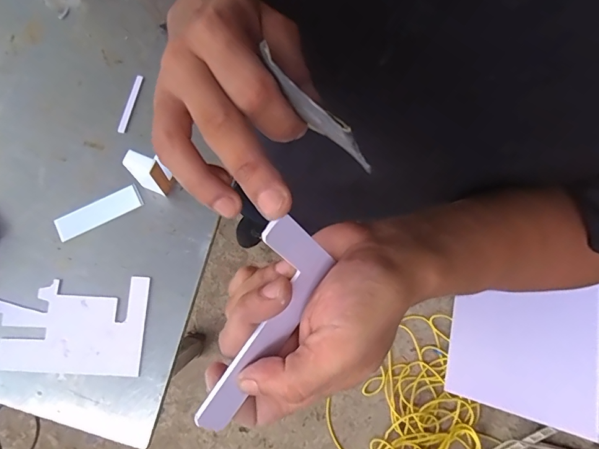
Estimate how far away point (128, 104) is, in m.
0.692
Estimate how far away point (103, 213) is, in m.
0.642
